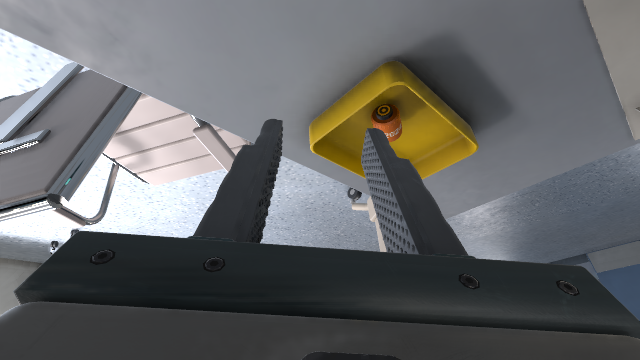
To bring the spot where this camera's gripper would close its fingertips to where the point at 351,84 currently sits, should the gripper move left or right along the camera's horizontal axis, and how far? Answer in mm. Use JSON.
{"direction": "right", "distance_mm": 30}

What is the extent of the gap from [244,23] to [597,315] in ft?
0.928

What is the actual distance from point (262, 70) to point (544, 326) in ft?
0.970

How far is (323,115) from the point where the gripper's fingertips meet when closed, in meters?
0.154

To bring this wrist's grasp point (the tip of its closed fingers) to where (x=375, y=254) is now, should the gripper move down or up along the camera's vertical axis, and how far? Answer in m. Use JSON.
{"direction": "down", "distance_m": 0.043}

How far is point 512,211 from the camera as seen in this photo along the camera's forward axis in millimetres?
2704

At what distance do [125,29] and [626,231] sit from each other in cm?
457.5

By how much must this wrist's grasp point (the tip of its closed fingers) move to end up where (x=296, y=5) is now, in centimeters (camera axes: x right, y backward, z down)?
(-2.1, -5.1, -11.5)

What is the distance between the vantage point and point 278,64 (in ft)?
0.998

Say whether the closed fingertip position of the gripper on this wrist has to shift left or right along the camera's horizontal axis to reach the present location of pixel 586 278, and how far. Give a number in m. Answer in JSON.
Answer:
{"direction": "right", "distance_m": 0.064}

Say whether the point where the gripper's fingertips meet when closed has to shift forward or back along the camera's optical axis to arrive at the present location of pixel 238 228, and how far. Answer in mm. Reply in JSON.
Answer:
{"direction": "back", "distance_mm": 107}

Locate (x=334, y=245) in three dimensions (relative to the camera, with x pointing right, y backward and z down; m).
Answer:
(0.140, -3.095, 0.631)

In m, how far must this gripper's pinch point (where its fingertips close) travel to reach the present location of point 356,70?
0.142

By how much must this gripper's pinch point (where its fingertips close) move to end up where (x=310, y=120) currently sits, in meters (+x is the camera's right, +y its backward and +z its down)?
(-0.013, -0.165, -0.044)

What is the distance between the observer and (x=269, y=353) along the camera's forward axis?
54 mm

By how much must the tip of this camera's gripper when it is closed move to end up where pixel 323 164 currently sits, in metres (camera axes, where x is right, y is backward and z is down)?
(0.003, -0.242, 0.003)

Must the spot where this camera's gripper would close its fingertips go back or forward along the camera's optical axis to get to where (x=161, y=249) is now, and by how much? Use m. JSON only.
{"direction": "back", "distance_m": 0.133}

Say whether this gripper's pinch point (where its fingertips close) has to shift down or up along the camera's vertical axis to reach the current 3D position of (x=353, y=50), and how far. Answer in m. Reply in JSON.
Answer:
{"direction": "up", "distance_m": 0.095}

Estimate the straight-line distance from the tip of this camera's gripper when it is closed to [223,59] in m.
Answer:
0.154

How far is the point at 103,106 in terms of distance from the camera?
511 millimetres
